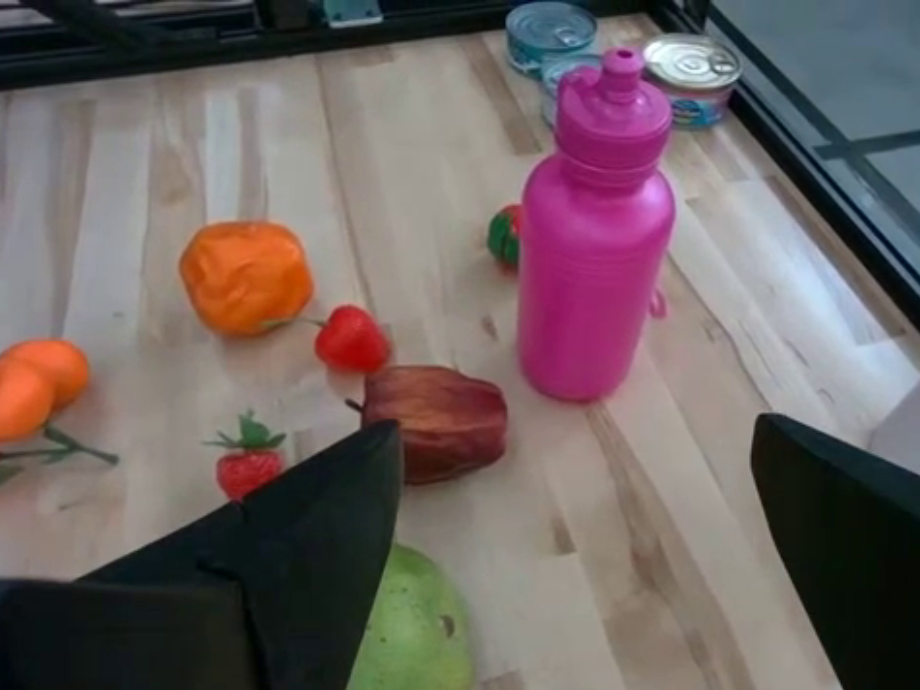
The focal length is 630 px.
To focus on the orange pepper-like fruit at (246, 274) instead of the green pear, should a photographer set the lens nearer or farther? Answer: farther
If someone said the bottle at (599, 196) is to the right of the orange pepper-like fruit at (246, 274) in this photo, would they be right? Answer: yes
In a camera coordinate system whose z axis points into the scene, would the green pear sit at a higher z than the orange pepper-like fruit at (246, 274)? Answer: no
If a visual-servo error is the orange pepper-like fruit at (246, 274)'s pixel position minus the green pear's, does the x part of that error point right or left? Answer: left
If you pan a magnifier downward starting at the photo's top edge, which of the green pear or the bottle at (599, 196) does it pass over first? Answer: the bottle
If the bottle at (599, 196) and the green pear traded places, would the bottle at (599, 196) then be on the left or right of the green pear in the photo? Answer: left
